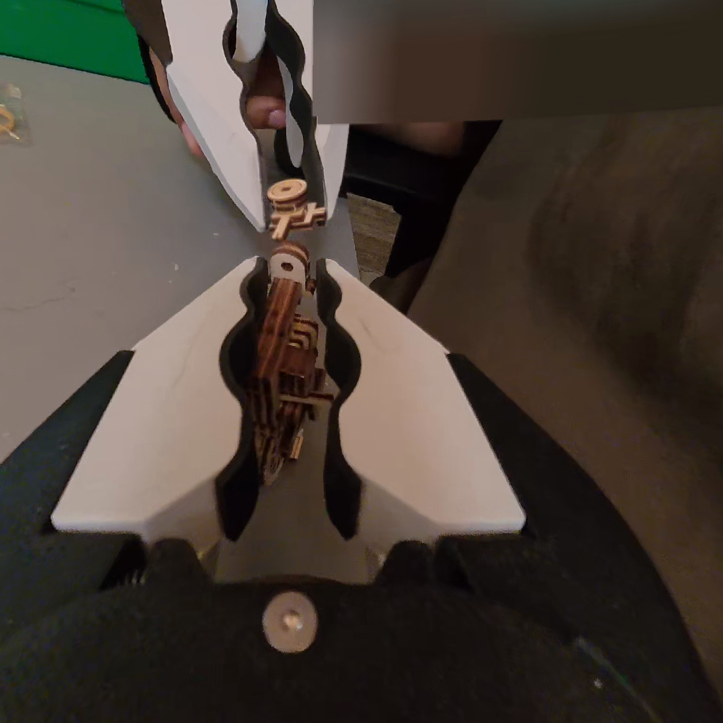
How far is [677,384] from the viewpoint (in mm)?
215

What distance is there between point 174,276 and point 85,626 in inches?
8.36

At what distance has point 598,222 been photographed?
24.7 cm

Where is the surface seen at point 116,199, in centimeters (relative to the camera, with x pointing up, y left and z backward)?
(9.8, 14.7, -24.7)

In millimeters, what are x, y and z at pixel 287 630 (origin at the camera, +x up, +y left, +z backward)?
(-30, 9, -56)

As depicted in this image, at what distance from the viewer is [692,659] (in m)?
0.062

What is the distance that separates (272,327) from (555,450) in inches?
3.04

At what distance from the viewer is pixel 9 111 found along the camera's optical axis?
24.4 centimetres

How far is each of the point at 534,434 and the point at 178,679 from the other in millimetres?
62

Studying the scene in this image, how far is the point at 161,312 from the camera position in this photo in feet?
0.712

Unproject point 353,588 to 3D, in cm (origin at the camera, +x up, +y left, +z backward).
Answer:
(-2.5, 0.2, -5.7)

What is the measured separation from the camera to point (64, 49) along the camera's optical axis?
29.0cm

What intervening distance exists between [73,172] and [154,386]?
242mm

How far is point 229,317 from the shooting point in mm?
101

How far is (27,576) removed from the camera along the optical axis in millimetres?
56

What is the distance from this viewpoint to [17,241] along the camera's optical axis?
200 mm
